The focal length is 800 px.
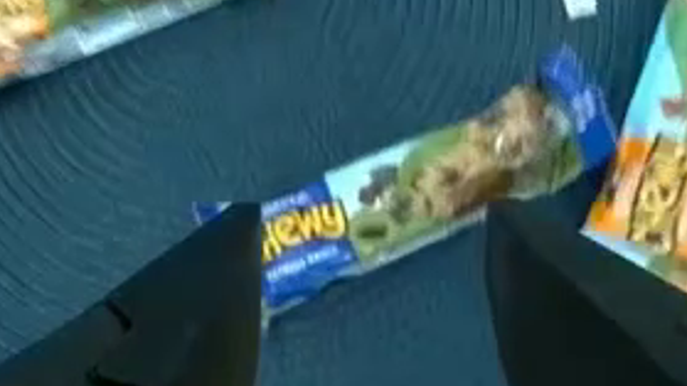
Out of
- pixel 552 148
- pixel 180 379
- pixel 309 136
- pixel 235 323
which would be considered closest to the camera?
pixel 180 379

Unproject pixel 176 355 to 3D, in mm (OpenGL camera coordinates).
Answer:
(-14, -13, -66)

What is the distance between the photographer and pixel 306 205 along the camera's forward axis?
243mm

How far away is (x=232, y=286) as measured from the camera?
8.3 centimetres

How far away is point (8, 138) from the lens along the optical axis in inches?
11.07

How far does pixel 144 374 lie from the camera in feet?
0.21

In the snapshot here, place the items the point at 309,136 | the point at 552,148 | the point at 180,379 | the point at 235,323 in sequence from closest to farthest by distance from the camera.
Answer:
the point at 180,379 < the point at 235,323 < the point at 552,148 < the point at 309,136

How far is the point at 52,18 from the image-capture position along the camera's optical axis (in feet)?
0.90

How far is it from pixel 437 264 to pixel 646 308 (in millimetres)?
175

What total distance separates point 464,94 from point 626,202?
0.204 feet

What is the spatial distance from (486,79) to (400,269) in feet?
0.22

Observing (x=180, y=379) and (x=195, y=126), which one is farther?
(x=195, y=126)

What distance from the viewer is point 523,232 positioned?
0.10 m

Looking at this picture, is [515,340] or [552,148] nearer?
[515,340]

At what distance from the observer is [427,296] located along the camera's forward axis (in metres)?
0.25

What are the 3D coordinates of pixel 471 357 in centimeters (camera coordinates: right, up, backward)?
(3.7, -4.7, -24.1)

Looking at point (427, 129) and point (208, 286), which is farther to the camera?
point (427, 129)

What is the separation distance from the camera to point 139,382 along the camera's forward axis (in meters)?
0.06

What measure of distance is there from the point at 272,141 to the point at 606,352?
0.659 feet

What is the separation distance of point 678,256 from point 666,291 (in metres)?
0.16

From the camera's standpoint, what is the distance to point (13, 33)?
27.2 cm

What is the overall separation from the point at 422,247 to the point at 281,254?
0.04 meters

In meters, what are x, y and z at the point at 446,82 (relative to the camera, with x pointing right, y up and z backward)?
(0.034, 0.037, -0.264)
